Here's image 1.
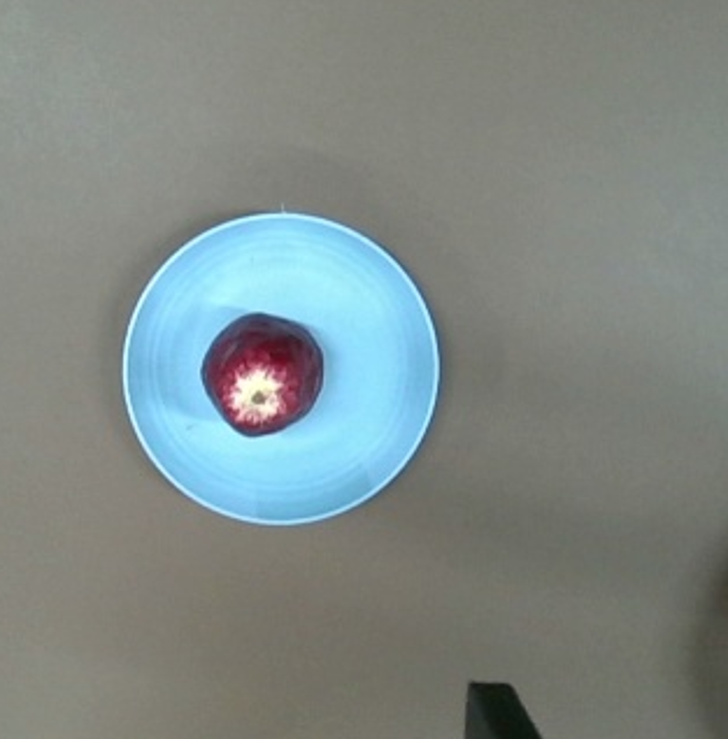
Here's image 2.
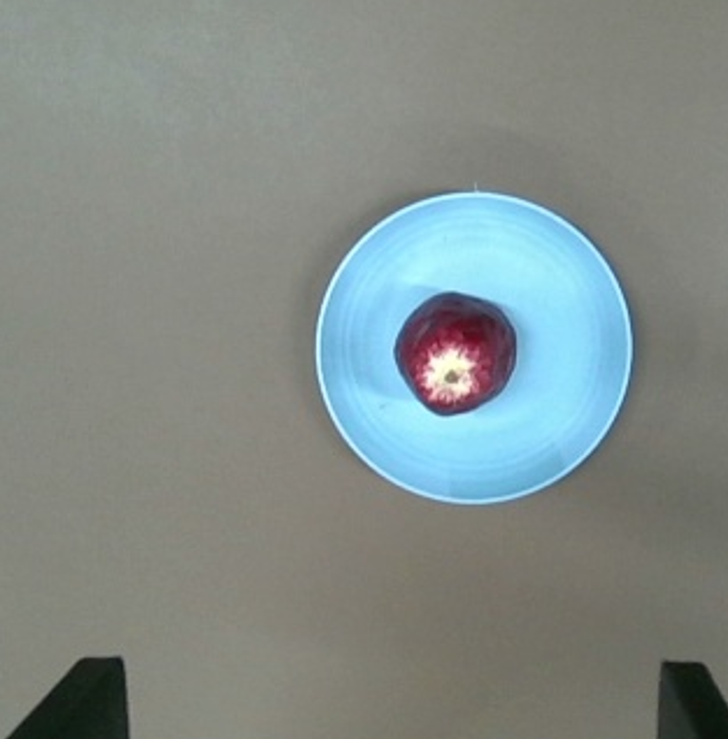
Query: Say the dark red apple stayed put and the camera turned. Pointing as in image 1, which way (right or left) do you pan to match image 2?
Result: left
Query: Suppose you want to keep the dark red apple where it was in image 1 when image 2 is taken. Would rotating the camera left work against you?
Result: yes
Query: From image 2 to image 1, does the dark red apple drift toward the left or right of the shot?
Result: left
